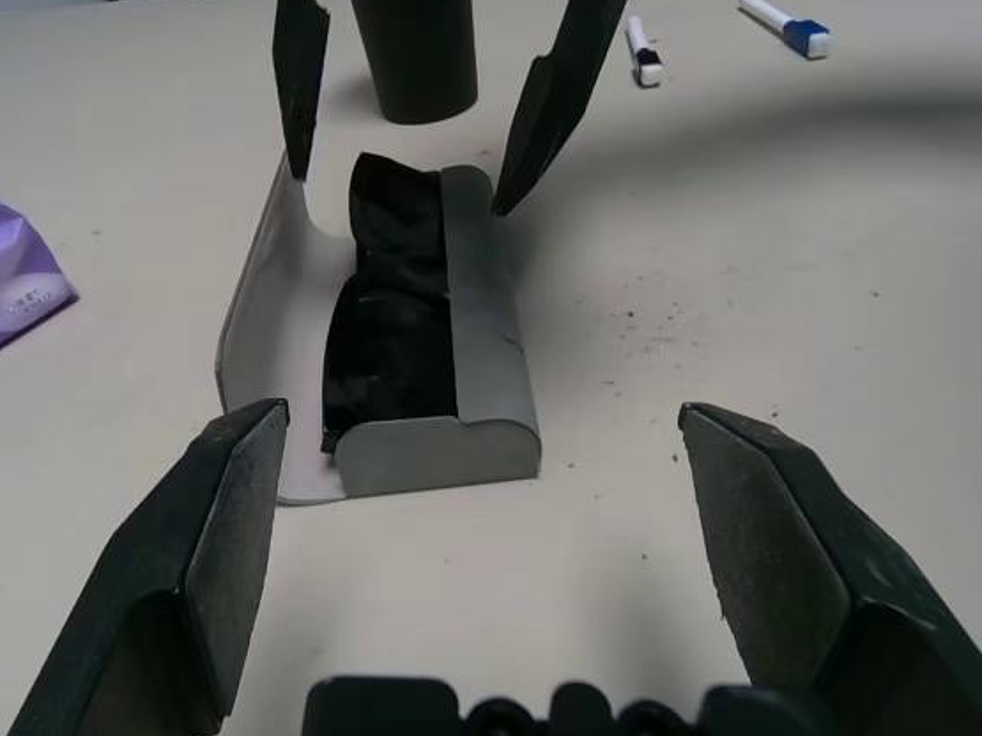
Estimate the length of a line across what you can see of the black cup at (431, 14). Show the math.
True span ≈ 6.1 cm
Edges: (361, 34), (470, 4)
Span in pixels = sqrt((470 - 361)^2 + (34 - 4)^2) = 113 px
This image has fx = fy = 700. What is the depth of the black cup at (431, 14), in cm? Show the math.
Depth = focal length * true span / span in pixels = 700 * 6.1 / 113 = 37.8 cm
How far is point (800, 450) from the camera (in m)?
0.093
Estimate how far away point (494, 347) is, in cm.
20.0
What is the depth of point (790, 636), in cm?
8.3
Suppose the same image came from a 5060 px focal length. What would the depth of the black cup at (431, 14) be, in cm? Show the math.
Depth = focal length * true span / span in pixels = 5060 * 6.1 / 113 = 273.2 cm
